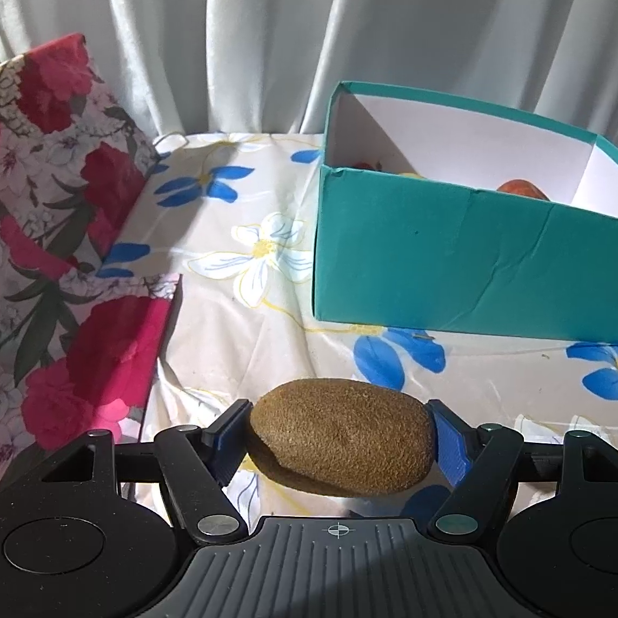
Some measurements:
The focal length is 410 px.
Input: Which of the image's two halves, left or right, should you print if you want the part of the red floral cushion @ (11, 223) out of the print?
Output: Right
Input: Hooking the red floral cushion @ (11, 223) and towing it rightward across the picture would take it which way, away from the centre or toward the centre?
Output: Toward the centre
